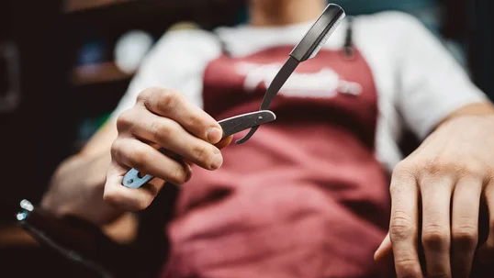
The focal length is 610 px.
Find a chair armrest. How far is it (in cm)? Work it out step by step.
Location: (78, 242)
Edge pixels: (18, 212), (134, 272)
Span in pixels = sqrt((134 - 18)^2 + (272 - 212)^2) = 131 px
True span: about 16.8 cm
Depth = focal length * true span / span in pixels = 610 * 16.8 / 131 = 78.2 cm
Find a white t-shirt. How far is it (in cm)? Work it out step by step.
Location: (383, 48)
Edge pixels: (149, 53), (485, 97)
Span in pixels = sqrt((485 - 149)^2 + (97 - 53)^2) = 339 px
True span: about 54.8 cm
Depth = focal length * true span / span in pixels = 610 * 54.8 / 339 = 98.6 cm
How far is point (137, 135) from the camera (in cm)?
61.3
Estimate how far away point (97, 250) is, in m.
0.804
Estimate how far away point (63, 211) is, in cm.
79.9
